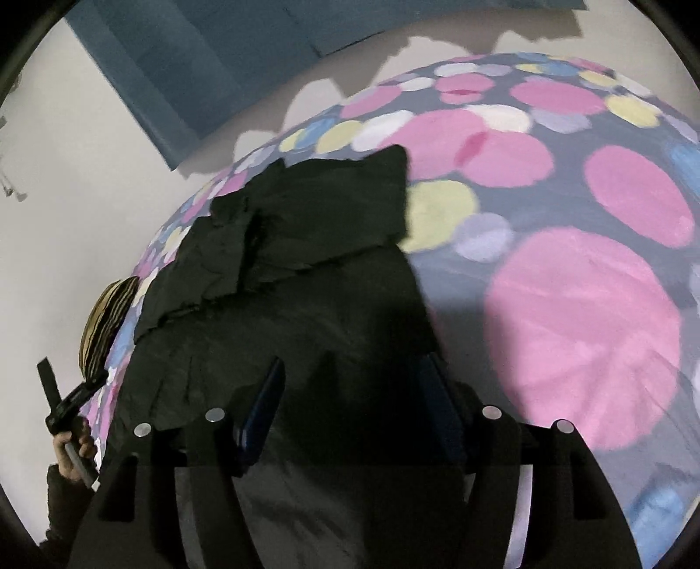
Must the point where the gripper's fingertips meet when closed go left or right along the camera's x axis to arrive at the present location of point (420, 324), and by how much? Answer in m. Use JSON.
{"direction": "right", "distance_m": 0.039}

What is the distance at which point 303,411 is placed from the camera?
0.160 meters

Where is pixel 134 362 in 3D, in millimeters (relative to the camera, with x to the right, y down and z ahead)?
(-369, 111, 330)

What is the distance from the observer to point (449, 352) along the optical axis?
0.160 m

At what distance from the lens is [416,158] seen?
0.294m

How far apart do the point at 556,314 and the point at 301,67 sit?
77.3 centimetres

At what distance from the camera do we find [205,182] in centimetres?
85.9

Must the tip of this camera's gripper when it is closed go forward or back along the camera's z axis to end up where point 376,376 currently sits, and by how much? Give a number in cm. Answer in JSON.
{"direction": "forward", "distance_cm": 2.7}

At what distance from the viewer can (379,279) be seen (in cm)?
18.8

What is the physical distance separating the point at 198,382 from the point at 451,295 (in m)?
0.235

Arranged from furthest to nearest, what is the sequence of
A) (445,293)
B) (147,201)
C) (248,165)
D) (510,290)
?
(147,201), (248,165), (445,293), (510,290)

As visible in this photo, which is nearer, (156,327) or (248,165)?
(156,327)

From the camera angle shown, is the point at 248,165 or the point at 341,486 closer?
the point at 341,486

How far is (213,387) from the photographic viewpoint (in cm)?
20.3

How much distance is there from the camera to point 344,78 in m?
0.587

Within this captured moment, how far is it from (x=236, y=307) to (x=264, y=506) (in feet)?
0.644

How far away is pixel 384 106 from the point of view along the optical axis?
416 millimetres

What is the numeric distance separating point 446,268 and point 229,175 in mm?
701

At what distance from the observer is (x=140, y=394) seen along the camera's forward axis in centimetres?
24.8

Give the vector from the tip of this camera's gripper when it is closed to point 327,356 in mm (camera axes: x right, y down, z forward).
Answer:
(-19, 4, 46)

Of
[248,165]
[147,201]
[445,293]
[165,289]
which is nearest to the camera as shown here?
[445,293]

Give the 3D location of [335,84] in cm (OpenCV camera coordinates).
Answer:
(-5.7, -61.1, 60.4)

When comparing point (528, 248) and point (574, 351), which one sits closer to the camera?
point (574, 351)

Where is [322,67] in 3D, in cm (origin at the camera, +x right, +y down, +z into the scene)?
(-9.3, -64.9, 55.7)

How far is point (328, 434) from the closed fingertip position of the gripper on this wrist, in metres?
0.052

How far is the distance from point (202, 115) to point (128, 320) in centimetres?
62.5
